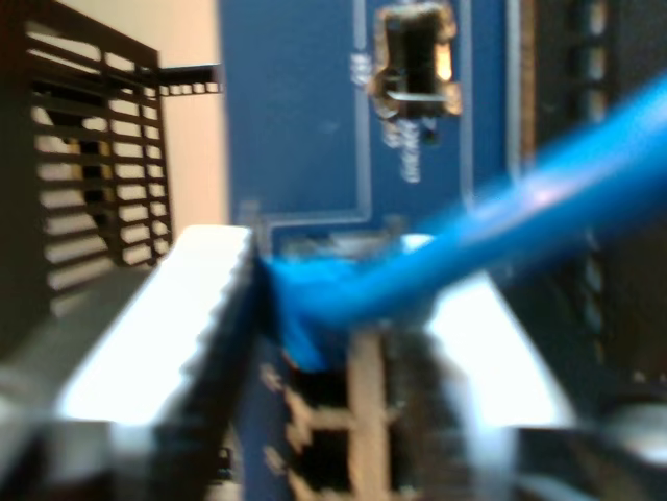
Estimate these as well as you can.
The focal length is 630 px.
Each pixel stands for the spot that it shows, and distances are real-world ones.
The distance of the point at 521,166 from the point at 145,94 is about 42 centimeters.
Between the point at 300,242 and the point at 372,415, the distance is 3 centimeters.
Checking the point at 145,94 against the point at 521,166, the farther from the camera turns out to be the point at 145,94.
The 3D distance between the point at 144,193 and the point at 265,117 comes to 38 centimeters.
